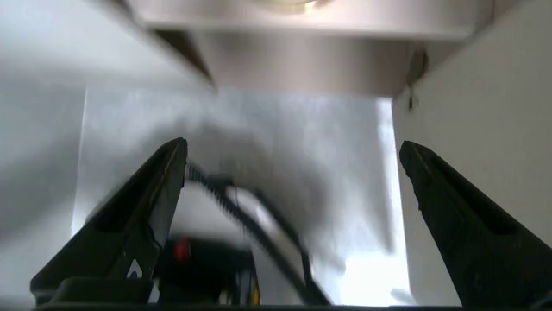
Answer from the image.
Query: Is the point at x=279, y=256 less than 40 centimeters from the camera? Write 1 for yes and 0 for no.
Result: 0
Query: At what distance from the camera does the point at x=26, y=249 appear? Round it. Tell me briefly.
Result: About 68 centimeters from the camera.
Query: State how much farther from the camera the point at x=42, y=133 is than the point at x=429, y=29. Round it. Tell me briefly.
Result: Roughly 36 centimeters farther from the camera.
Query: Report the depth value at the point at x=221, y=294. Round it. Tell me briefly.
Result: Estimated at 50 centimeters.
